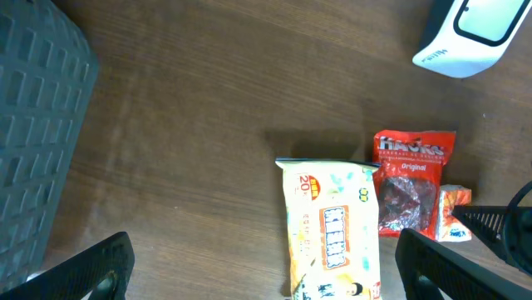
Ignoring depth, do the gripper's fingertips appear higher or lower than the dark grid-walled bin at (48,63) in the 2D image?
The gripper's fingertips are lower in the 2D image.

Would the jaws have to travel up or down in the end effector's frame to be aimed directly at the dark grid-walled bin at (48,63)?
Move up.

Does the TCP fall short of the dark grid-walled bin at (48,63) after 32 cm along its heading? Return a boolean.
False

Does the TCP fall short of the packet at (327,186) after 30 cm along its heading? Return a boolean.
False

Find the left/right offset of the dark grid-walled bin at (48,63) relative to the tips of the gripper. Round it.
0.19 m left, more or less.

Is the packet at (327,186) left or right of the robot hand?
I'd say right.

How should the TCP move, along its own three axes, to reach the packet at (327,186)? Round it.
Move the gripper 0.08 m right, 0.12 m down and 0.22 m forward.

